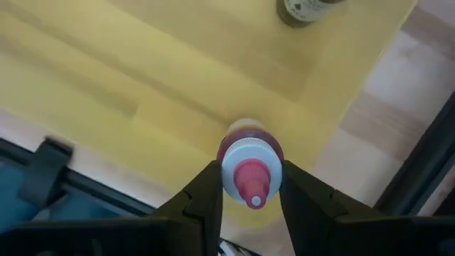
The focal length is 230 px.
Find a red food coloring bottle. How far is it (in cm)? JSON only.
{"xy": [248, 171], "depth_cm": 9.0}
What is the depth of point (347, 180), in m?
0.21
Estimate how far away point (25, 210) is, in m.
0.21
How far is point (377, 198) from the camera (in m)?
0.21
